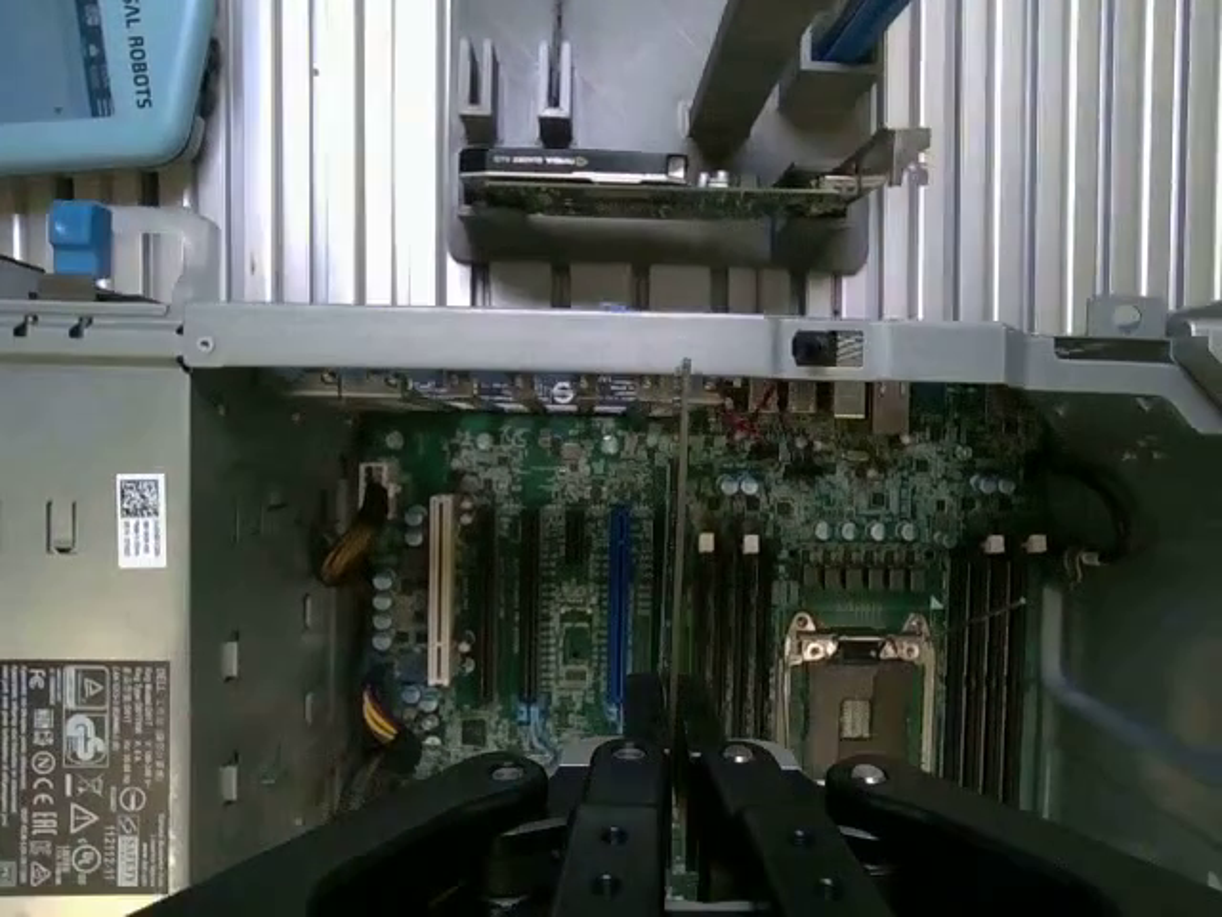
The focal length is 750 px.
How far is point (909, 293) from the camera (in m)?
0.384
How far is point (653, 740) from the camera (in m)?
0.117
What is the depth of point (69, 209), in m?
0.205
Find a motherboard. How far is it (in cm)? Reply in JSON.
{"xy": [527, 553], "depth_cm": 35.1}
